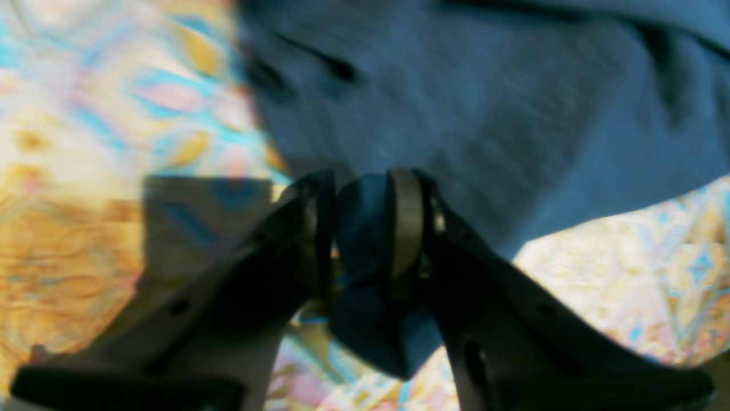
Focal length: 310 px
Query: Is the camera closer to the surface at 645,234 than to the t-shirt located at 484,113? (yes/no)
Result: no
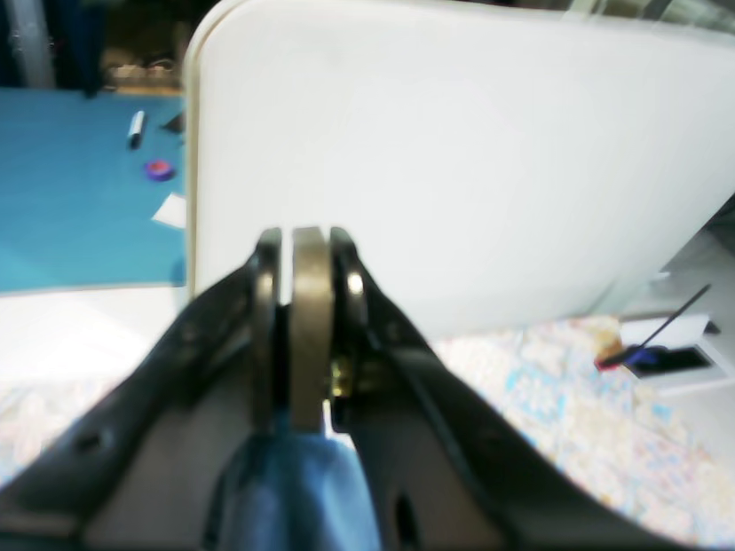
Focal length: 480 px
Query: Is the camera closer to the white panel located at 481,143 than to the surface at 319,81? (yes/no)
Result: no
